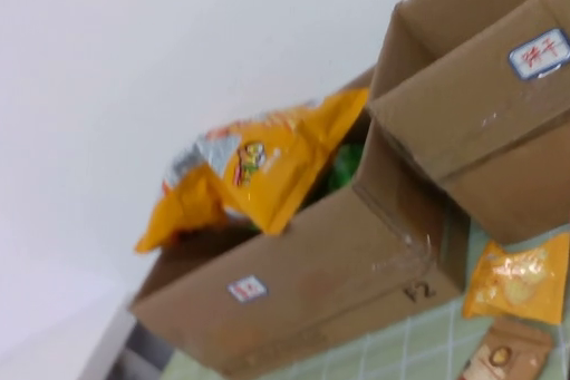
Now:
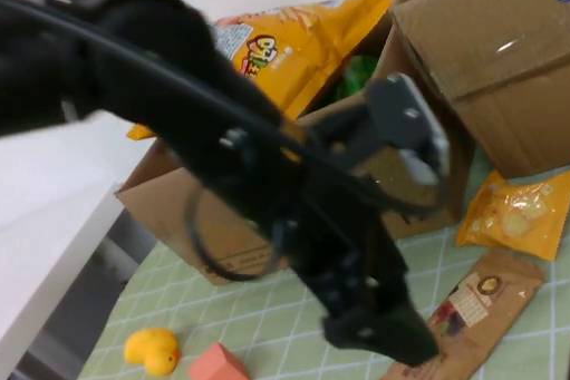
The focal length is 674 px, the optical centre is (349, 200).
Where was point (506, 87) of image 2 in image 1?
[488, 161]
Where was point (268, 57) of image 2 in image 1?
[258, 162]
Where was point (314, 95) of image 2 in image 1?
[306, 191]
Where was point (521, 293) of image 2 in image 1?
[532, 361]
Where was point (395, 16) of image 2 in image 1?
[372, 110]
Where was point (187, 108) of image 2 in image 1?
moved
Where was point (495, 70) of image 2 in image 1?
[474, 148]
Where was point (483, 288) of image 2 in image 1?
[495, 360]
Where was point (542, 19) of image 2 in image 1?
[509, 97]
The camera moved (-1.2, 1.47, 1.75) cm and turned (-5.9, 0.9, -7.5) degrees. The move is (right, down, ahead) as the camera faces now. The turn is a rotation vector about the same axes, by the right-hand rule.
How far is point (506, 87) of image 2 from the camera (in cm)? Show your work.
In image 1: (488, 161)
Lens distortion: small
Corrected for the turn = (488, 161) rotated by (5.9, -0.9, 7.5) degrees = (487, 109)
Parallax in y = 109 − 87 = 22 px
Pixels from centre = 109 − 200 = -91 px
Depth = (focal length × move down − pixels from centre × move ahead) / parallax = (674 × 1.47 − (-91) × 1.75) / 22 = (990.78 − (-159.25)) / 22 = 1150.03 / 22 = 52.3 cm
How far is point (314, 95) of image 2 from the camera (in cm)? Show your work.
In image 1: (306, 191)
Lens distortion: small
Corrected for the turn = (306, 191) rotated by (5.9, -0.9, 7.5) degrees = (301, 115)
Parallax in y = 115 − 95 = 20 px
Pixels from centre = 115 − 200 = -85 px
Depth = (focal length × move down − pixels from centre × move ahead) / parallax = (674 × 1.47 − (-85) × 1.75) / 20 = (990.78 − (-148.75)) / 20 = 1139.53 / 20 = 57.0 cm
